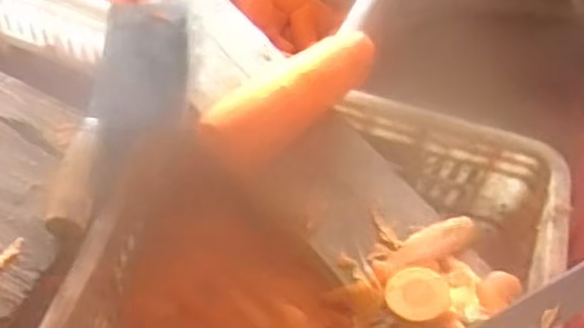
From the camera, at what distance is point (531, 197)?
27.31 inches

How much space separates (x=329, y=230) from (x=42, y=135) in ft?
0.807

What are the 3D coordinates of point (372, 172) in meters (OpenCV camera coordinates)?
(0.064, 0.007, 0.612)

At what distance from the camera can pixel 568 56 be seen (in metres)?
1.191

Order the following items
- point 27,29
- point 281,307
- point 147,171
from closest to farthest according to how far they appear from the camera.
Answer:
point 147,171 → point 281,307 → point 27,29

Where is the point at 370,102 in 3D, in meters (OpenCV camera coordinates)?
(0.070, -0.055, 0.691)

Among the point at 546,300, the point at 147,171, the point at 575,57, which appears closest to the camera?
the point at 546,300

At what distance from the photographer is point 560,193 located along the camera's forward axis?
643mm

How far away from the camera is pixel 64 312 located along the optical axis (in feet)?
1.766

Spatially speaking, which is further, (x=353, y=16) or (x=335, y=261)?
(x=353, y=16)

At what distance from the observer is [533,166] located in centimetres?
68.1

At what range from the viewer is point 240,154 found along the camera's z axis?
57.5 centimetres

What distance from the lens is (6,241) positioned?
55.8cm

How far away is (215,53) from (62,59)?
24.8cm

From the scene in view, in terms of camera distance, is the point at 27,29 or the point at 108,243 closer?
the point at 108,243

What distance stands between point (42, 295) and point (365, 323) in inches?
9.08

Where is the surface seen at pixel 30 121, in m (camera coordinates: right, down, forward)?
(-0.216, -0.035, 0.620)

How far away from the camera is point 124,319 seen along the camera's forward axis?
2.147 ft

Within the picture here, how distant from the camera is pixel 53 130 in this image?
0.616m

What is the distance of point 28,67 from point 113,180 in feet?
1.165

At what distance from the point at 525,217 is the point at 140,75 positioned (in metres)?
0.367

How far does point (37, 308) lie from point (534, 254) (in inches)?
15.43
